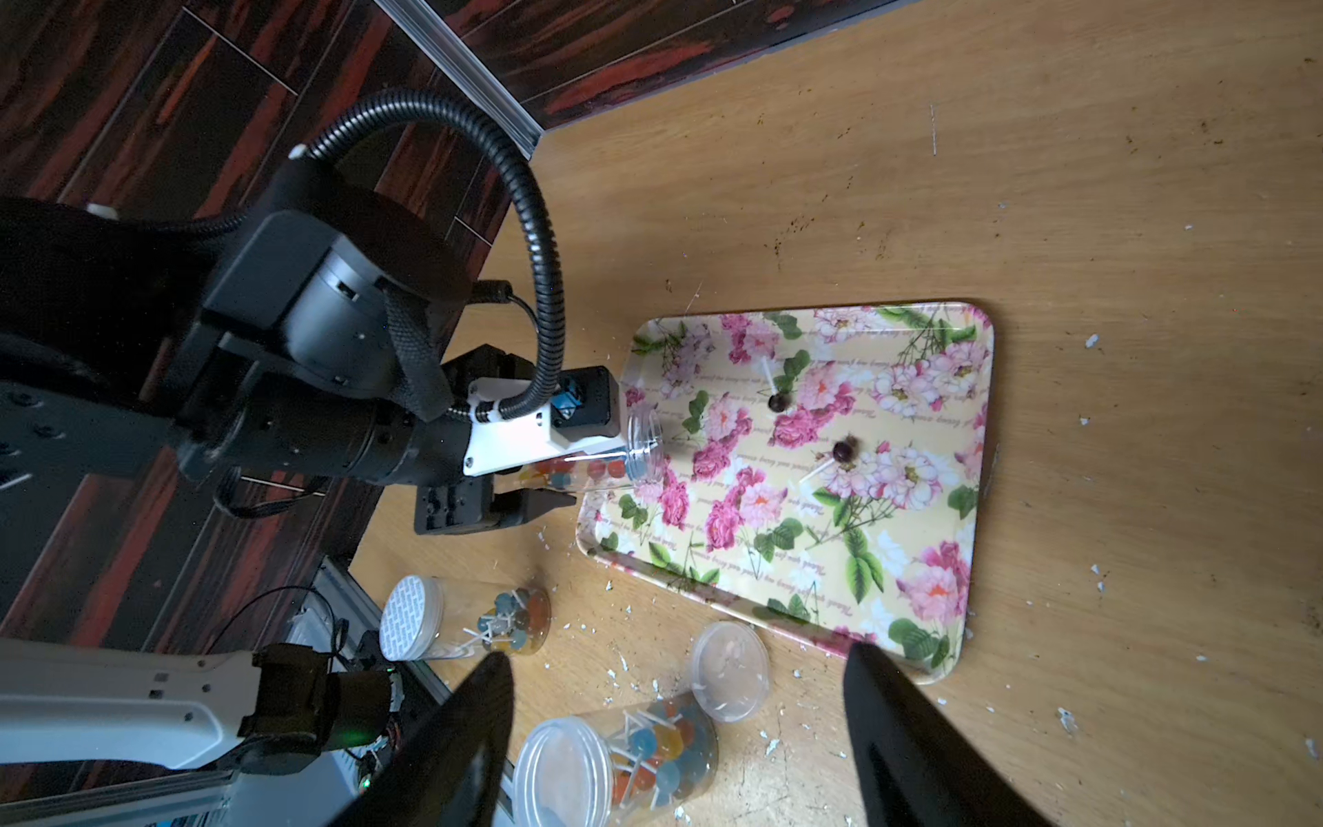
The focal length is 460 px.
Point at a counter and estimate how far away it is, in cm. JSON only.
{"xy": [1075, 215], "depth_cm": 28.1}
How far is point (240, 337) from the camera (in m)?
0.170
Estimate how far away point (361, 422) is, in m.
0.216
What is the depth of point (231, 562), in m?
0.613
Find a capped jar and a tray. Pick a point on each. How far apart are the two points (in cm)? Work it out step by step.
Capped jar: at (459, 623), depth ≈ 35.0 cm
Tray: at (823, 573), depth ≈ 29.3 cm
Difference in the image plane ≈ 26.2 cm
Depth difference = 35.0 − 29.3 = 5.7 cm
Total distance = √(difference in the image plane² + depth difference²) = √(26.2² + 5.7²) = 26.8 cm
